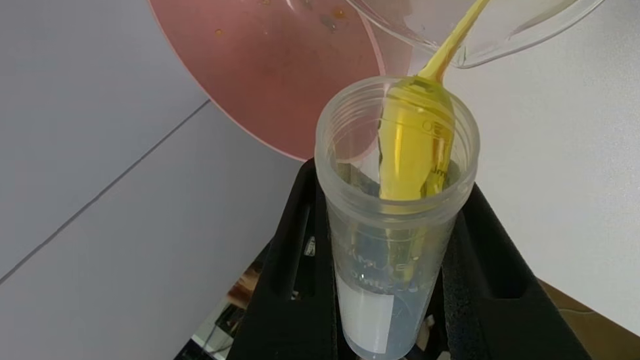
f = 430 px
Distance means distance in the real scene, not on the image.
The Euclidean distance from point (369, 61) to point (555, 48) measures 10.1 cm.
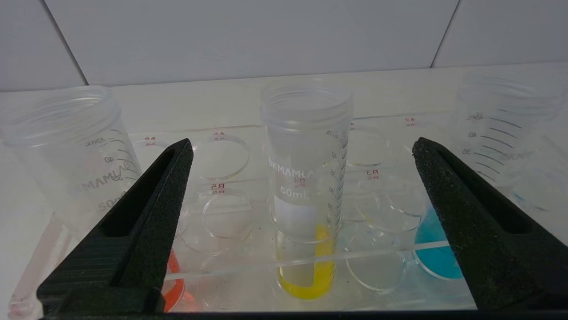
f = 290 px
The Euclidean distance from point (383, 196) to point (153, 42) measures 25.7 cm.
